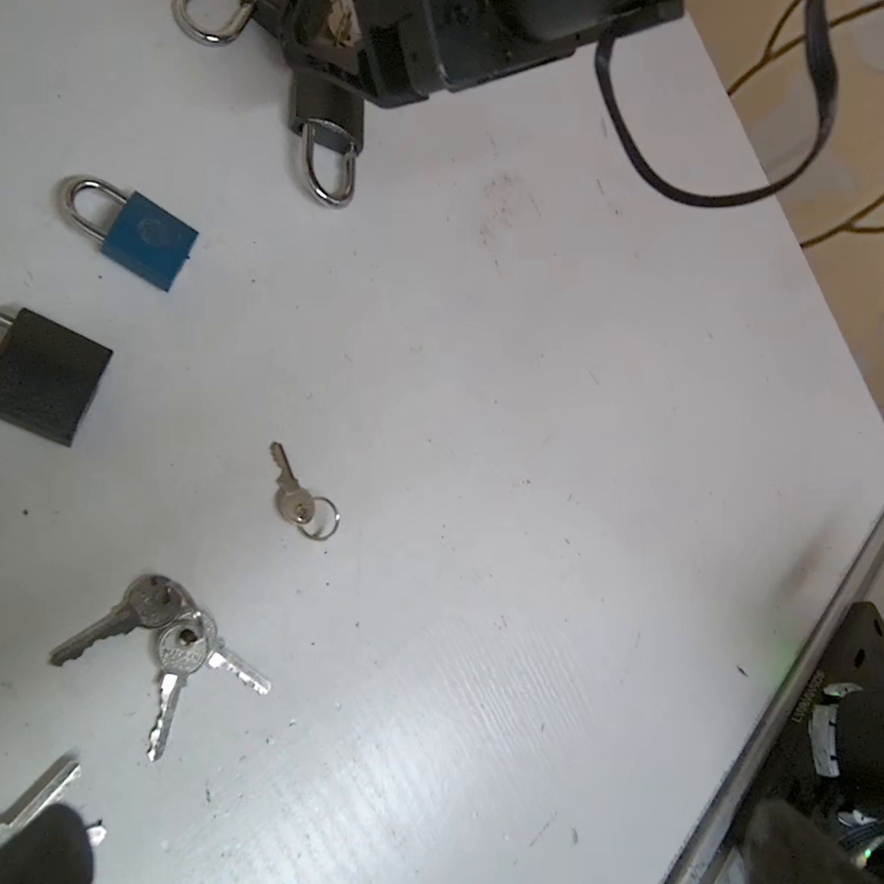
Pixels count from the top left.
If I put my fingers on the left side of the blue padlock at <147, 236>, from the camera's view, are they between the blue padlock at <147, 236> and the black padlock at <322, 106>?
No
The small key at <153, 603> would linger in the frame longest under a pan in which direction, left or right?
Left
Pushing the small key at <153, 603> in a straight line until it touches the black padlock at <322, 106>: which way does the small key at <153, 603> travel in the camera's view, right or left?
Right
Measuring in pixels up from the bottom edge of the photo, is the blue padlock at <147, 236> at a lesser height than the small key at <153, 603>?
No
